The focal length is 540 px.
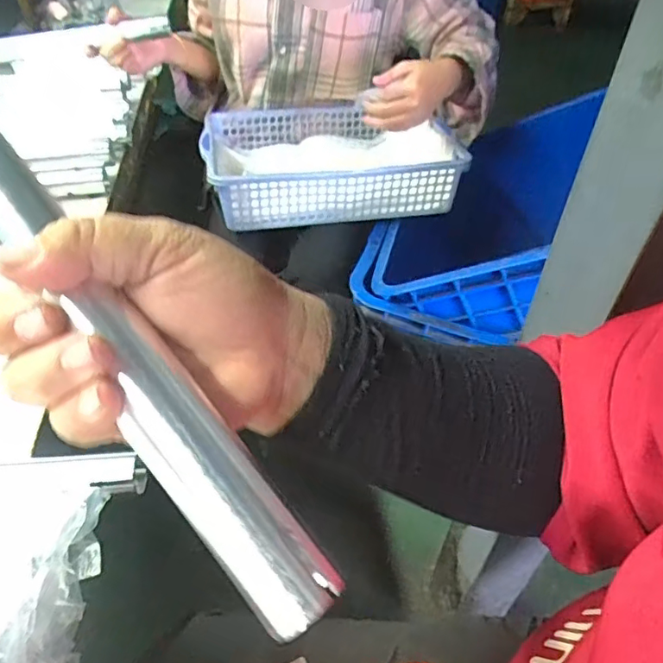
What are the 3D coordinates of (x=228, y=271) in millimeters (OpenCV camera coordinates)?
(-37, -21, 194)

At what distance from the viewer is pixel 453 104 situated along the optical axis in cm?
83.3

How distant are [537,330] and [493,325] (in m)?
0.267

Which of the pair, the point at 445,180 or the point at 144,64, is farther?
the point at 144,64

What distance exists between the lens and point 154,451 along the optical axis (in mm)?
180

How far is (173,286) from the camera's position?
0.186 m

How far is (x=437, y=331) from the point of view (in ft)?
2.210

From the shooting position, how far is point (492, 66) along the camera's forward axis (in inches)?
30.01

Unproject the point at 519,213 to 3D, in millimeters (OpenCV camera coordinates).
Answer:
(308, -193, 889)

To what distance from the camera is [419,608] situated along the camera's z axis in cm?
80.2

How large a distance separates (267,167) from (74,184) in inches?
14.23

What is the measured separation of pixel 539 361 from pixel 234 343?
0.605 feet

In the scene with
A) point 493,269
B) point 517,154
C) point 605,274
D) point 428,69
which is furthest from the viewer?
point 517,154

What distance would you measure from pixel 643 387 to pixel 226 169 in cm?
71.2

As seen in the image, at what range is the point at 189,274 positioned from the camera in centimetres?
18.6

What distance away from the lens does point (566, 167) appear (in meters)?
0.844

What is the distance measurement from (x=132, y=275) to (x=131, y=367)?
3.1 cm

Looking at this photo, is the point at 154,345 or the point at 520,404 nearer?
the point at 154,345

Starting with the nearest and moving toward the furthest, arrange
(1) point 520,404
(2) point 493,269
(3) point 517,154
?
(1) point 520,404 < (2) point 493,269 < (3) point 517,154

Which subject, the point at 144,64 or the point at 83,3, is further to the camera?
the point at 83,3

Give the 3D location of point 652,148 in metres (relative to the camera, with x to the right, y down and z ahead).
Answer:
(0.166, -0.095, 0.280)

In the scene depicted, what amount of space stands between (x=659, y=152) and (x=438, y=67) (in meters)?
0.534

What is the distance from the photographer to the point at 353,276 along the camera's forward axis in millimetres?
717
